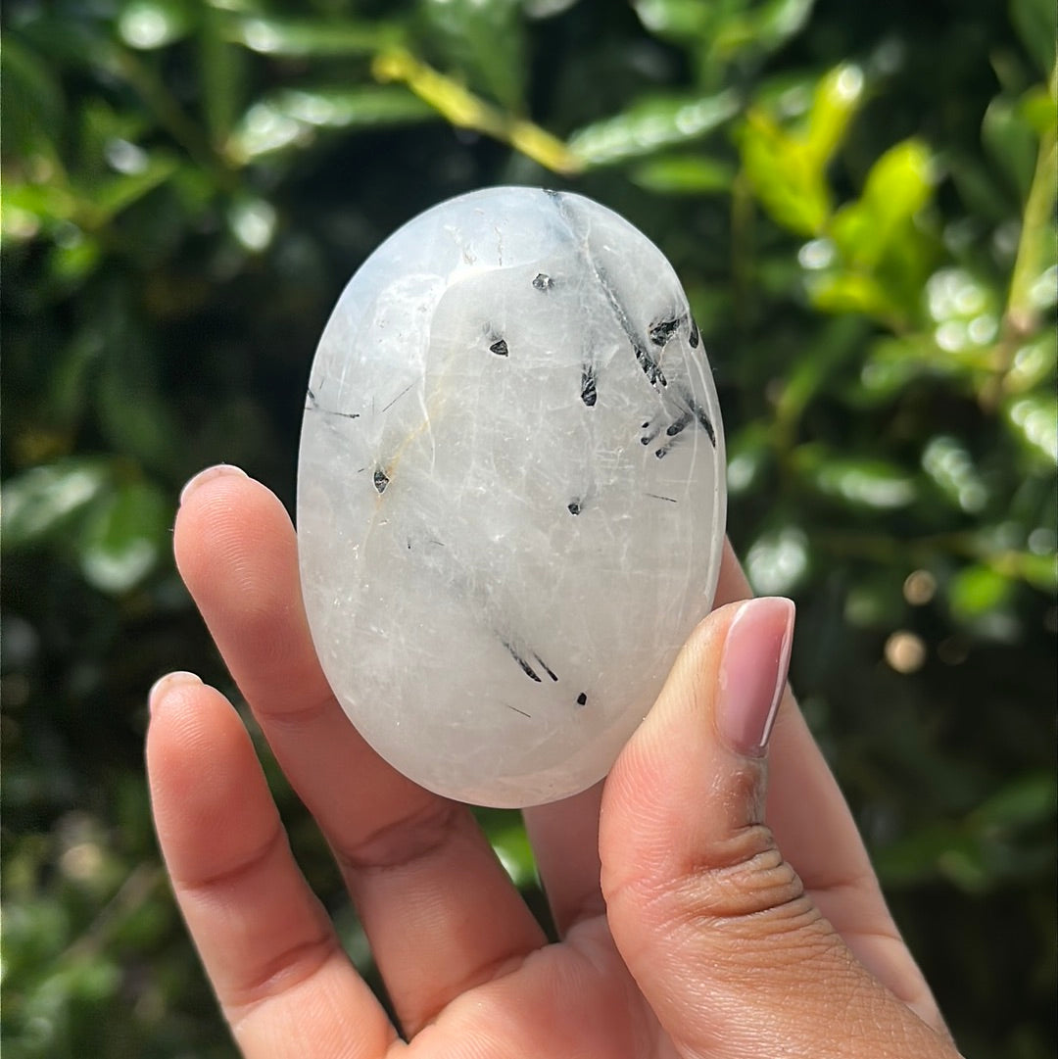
Input: What is the length of the oval polished stone at 509,493 at its widest or tallest, whichever is longer (centimeters)? No need to be exact.
Output: Roughly 6 centimetres.
Input: Set the gripper width for the oval polished stone at 509,493: how wide is it (centimeters)? No need to be exact.
Output: Roughly 4 centimetres.
